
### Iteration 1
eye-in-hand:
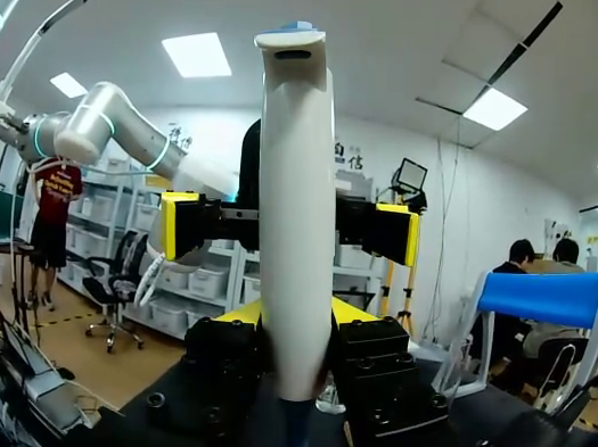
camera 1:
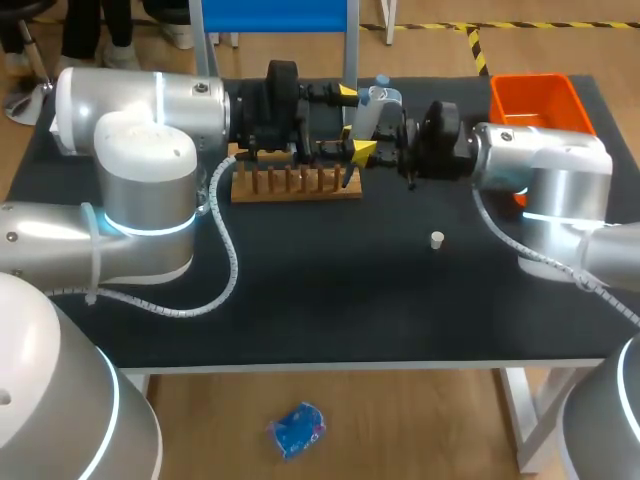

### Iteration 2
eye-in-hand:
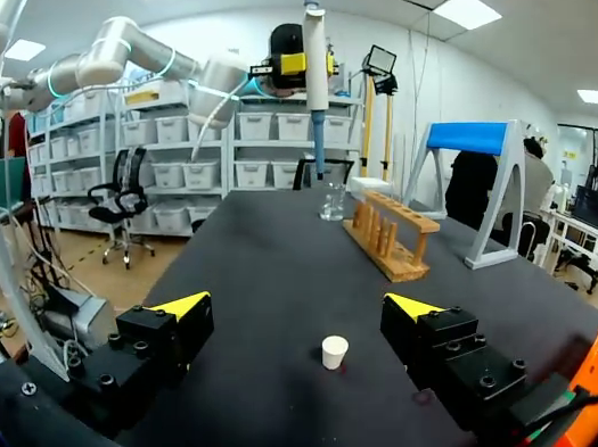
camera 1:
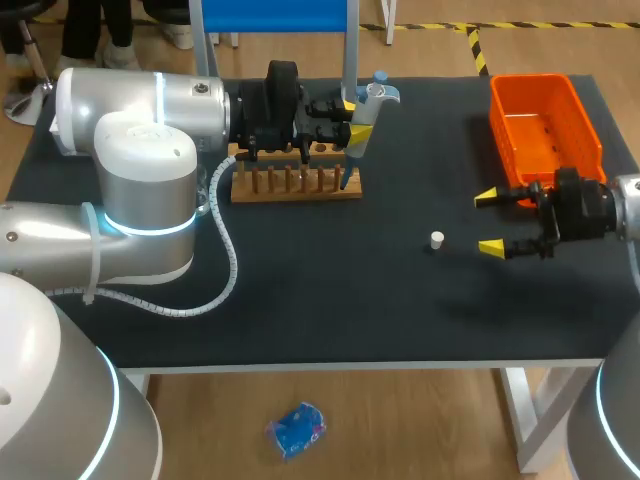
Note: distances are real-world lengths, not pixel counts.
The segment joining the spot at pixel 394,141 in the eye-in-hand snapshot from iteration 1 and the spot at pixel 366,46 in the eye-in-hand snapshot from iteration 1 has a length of 1.28 meters.
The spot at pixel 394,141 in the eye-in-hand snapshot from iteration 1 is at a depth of 2.52 meters.
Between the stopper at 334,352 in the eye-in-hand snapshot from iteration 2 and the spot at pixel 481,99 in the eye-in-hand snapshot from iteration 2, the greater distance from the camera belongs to the spot at pixel 481,99 in the eye-in-hand snapshot from iteration 2.
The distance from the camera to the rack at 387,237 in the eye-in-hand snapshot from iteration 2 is 0.35 meters.
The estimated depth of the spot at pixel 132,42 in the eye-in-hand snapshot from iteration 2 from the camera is 0.38 meters.
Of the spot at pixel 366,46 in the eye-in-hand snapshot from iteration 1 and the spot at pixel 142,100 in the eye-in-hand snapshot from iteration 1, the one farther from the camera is the spot at pixel 142,100 in the eye-in-hand snapshot from iteration 1.
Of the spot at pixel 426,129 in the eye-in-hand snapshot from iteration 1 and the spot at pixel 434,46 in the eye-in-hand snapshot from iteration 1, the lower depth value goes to the spot at pixel 434,46 in the eye-in-hand snapshot from iteration 1.
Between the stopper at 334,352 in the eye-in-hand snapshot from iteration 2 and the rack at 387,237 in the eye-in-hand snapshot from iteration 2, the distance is 0.22 meters.
